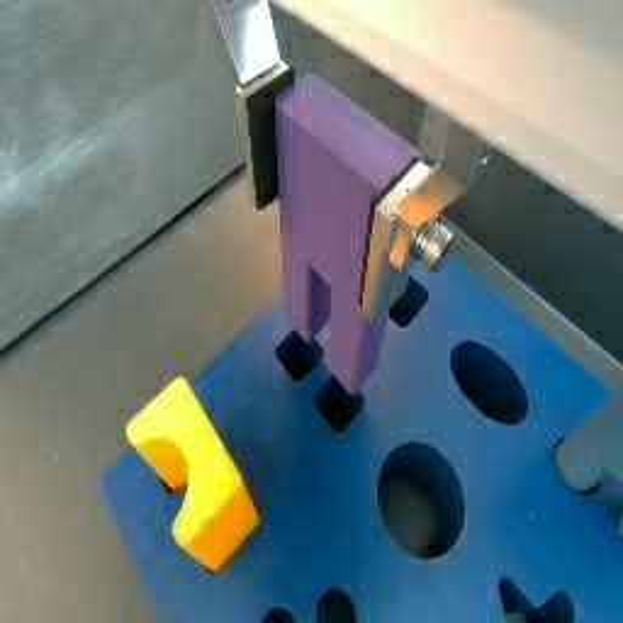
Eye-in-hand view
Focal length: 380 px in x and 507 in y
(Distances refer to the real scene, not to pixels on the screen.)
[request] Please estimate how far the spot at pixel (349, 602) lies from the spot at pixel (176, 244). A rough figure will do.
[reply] Around 25 centimetres
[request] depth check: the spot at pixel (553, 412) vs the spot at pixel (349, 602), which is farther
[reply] The spot at pixel (553, 412)
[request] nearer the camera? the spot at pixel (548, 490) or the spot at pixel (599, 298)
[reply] The spot at pixel (548, 490)
